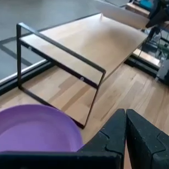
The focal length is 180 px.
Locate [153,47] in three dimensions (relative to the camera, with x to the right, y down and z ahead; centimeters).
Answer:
(100.4, -53.8, 249.9)

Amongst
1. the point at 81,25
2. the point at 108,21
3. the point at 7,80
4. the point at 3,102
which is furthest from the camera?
the point at 108,21

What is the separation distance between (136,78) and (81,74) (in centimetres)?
37.3

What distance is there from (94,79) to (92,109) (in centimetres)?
16.4

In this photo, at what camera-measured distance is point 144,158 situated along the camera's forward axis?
2.58 inches

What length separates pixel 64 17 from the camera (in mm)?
3146

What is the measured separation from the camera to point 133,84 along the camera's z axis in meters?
0.629

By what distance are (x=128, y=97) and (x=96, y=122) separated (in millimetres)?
164

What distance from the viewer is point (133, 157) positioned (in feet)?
0.271

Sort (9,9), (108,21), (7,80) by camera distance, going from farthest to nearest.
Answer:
(9,9), (108,21), (7,80)

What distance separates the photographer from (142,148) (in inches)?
2.68

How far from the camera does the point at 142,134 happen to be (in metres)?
0.069

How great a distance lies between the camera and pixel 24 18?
9.042ft

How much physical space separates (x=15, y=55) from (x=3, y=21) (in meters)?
0.802

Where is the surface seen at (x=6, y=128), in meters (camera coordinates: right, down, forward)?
(-0.155, 0.091, 0.388)

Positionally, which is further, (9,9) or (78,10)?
(78,10)

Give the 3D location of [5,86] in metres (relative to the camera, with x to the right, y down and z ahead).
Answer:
(-0.187, 0.005, 0.464)

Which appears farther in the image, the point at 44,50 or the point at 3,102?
the point at 3,102

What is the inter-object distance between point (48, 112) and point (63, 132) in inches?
2.20

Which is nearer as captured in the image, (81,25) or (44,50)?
(44,50)

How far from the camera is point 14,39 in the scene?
227.9cm

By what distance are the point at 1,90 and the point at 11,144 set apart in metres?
0.145

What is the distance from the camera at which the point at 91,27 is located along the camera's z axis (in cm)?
54.2
